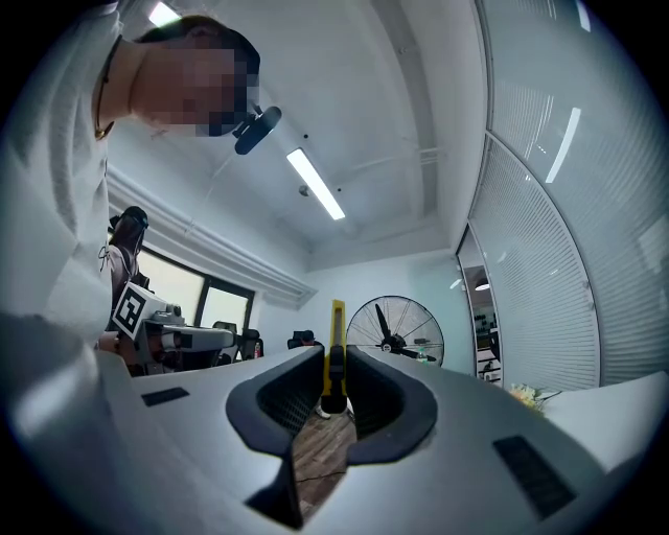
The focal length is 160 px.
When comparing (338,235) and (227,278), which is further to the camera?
(338,235)

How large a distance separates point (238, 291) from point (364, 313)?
2.26m

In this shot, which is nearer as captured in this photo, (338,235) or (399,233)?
(399,233)

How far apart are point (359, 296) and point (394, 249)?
1.16m

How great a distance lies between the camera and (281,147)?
5.670 feet

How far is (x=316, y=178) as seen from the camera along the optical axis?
5.817 ft

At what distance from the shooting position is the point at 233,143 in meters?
1.63

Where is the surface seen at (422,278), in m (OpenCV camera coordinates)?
(1.461, 0.166, 2.501)

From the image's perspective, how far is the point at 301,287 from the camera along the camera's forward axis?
3208mm

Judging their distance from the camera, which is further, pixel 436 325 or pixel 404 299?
pixel 404 299

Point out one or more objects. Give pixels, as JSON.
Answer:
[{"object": "knife", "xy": [337, 333]}]

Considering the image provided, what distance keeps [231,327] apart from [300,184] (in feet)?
7.99

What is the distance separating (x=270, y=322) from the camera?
2669mm

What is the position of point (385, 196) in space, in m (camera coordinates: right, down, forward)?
(0.924, -1.375, 2.812)

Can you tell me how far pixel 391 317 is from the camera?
1170mm

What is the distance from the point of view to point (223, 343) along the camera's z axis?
0.18 meters

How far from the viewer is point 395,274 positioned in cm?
275.0

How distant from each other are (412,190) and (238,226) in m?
3.00
